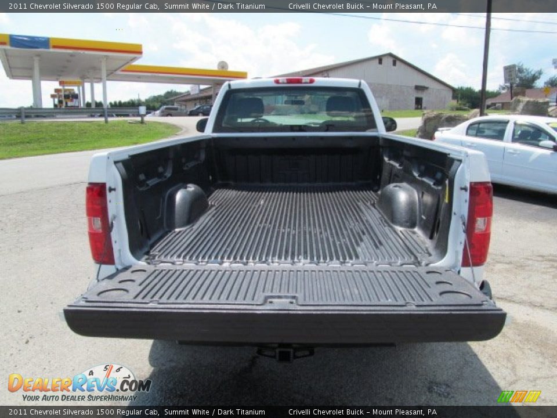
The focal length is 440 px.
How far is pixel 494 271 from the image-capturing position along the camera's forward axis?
5.04m

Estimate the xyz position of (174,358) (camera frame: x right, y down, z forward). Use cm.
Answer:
(-79, 115, 336)

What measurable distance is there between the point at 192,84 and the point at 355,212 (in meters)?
58.3

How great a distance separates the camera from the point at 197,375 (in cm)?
313

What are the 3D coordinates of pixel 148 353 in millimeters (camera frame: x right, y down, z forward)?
(-1020, 1129, 3430)

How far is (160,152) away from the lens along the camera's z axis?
3406mm

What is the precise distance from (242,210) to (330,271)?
5.54 feet

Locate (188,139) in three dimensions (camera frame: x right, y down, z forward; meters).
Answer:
(-0.86, -0.67, 4.20)

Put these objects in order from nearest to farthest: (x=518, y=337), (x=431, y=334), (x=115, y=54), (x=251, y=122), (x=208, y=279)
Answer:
1. (x=431, y=334)
2. (x=208, y=279)
3. (x=518, y=337)
4. (x=251, y=122)
5. (x=115, y=54)

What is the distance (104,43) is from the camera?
31531 millimetres

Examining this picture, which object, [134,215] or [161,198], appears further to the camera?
[161,198]

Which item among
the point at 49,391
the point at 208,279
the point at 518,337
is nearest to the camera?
the point at 208,279

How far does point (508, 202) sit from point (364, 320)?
25.0 ft

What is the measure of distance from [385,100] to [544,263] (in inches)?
2421

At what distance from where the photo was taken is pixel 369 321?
2.06m

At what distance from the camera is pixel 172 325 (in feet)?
6.92

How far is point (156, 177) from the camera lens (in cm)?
338

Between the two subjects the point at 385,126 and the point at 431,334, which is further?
the point at 385,126

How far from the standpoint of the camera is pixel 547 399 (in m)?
2.85

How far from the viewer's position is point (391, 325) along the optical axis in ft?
6.79

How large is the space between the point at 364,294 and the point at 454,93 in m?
84.1

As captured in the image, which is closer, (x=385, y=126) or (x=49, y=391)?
(x=49, y=391)

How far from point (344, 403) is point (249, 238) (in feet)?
4.35
